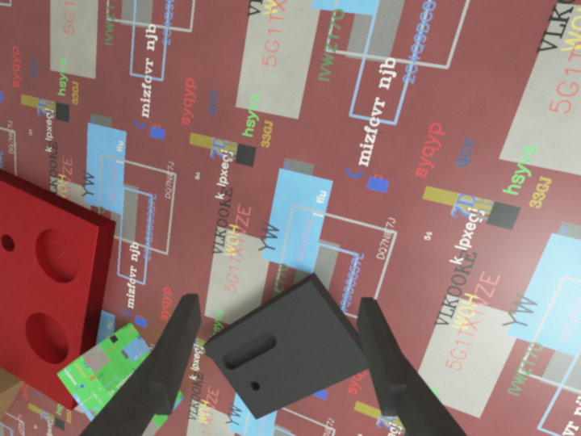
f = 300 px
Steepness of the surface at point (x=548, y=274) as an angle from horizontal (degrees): 0
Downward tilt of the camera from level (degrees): 71
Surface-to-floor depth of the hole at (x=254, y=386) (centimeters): 0.5
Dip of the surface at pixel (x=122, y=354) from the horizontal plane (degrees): 90
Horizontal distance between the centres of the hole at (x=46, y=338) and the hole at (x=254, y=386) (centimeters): 20.4
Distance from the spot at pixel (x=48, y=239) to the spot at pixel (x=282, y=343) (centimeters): 22.0
